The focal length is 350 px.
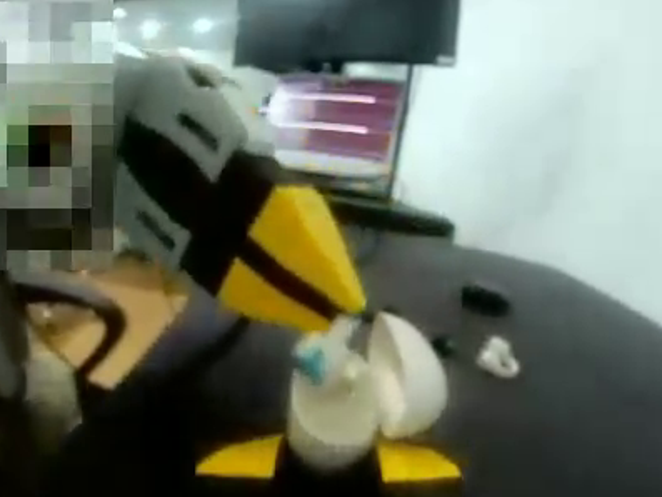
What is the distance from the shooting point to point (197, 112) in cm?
13.9

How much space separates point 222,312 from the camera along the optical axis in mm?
231

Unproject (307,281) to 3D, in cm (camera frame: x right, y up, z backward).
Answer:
(-1.0, -1.3, -14.5)

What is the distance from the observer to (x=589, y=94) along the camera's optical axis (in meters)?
0.648

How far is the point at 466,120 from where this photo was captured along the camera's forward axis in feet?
4.540

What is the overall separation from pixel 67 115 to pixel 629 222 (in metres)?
0.827

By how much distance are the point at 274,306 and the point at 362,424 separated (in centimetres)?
7.1

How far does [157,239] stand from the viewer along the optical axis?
0.154 meters

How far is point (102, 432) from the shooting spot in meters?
0.101

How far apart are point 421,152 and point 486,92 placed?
0.731 metres

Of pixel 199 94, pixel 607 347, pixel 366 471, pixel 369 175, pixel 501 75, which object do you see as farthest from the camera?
pixel 501 75

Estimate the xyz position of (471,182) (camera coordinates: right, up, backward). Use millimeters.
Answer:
(553, 269, -1311)

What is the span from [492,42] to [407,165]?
1.061 metres

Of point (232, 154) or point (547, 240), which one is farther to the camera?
point (547, 240)

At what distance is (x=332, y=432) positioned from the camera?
0.311 ft

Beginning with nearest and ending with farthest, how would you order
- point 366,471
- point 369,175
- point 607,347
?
point 366,471
point 607,347
point 369,175

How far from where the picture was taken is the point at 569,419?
0.502ft

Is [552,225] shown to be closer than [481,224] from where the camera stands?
Yes

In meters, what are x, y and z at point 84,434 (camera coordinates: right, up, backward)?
(-0.096, -0.069, -0.097)

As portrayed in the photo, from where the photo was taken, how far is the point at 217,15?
2398 millimetres

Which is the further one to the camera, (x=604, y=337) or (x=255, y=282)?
(x=604, y=337)

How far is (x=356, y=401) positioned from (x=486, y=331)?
0.211 meters

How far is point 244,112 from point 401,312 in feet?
0.673
